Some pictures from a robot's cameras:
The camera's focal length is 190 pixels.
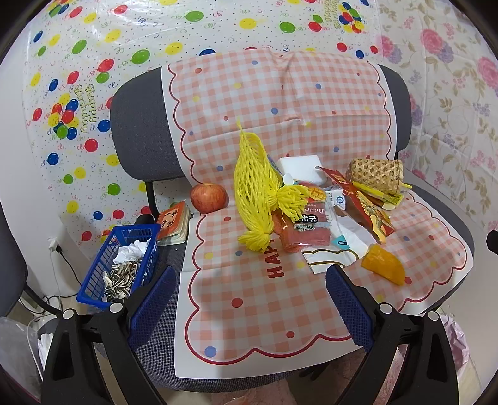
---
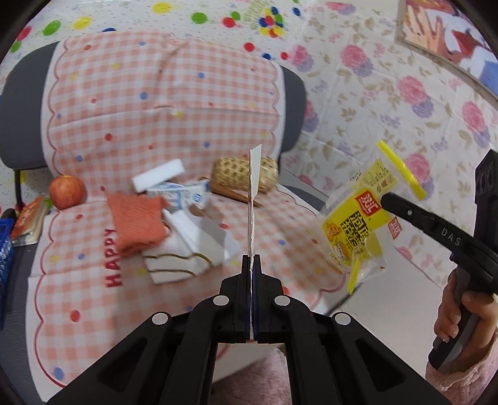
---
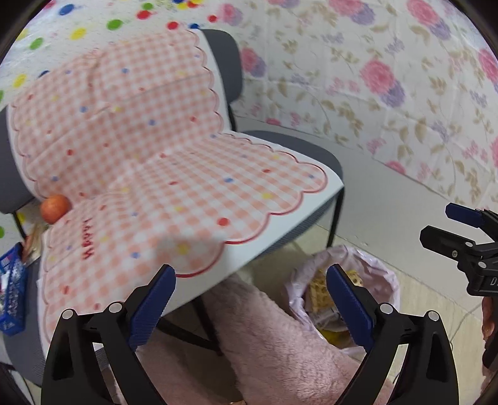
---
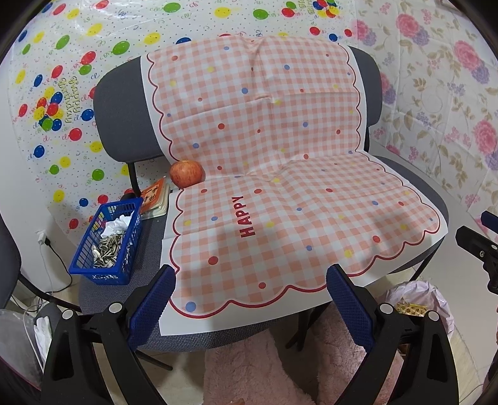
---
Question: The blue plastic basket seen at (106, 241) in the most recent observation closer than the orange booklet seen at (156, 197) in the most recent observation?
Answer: Yep.

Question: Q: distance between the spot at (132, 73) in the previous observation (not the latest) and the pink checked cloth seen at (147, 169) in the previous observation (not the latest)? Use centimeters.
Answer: 24.2

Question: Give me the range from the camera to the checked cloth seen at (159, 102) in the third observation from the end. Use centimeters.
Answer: 31.2

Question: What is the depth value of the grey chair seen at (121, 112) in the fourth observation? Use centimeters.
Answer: 35.5

